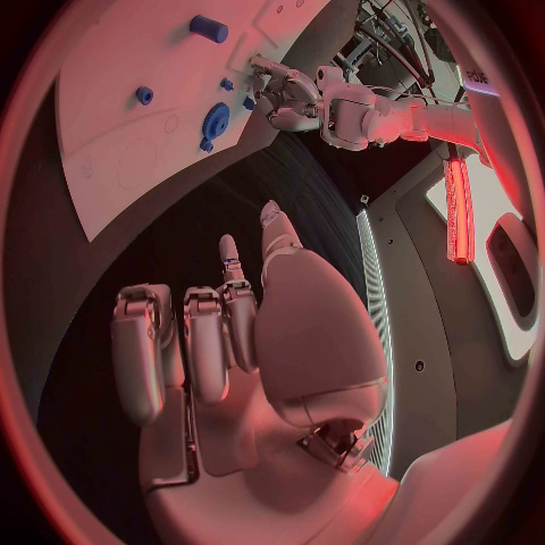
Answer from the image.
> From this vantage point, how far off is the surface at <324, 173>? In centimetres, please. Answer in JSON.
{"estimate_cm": 254.1}
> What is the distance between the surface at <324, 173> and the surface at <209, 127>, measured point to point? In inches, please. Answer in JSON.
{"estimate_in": 114.6}
